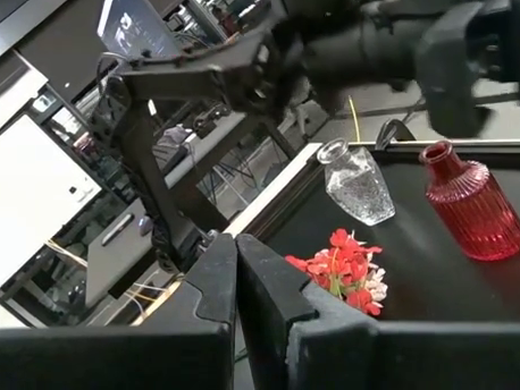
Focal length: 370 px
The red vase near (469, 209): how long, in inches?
5.3 in
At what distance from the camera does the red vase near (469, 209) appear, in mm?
344 mm
